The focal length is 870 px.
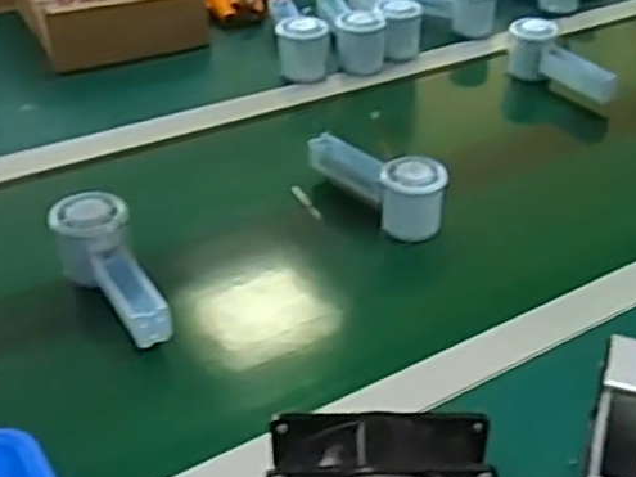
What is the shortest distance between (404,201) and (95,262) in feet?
0.858

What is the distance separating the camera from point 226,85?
106.6cm

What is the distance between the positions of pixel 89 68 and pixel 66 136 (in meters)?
0.135

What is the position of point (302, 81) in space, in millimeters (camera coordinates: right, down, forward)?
(-16, -181, 1029)

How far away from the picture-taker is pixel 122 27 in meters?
1.038

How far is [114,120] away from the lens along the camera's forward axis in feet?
3.266

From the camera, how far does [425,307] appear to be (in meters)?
1.025

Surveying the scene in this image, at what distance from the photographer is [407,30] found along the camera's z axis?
1.066m

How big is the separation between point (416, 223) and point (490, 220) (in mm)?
309

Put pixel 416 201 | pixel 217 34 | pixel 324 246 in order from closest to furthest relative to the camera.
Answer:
pixel 416 201, pixel 324 246, pixel 217 34

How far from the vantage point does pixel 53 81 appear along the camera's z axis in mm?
1047

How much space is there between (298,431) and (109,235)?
307mm

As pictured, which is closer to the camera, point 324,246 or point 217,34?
point 324,246

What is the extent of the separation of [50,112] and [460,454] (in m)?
0.685

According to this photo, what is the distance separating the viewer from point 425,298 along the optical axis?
40.33 inches

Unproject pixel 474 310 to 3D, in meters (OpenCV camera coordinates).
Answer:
(0.188, 0.086, 1.034)

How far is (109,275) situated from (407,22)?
1.719ft

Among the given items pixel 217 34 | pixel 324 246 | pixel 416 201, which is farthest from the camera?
pixel 217 34

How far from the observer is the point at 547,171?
3.407 ft

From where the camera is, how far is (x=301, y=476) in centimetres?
43.8

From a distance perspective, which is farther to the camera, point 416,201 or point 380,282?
point 380,282

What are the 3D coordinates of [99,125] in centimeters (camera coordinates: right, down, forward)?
(-23.2, -12.1, 98.7)
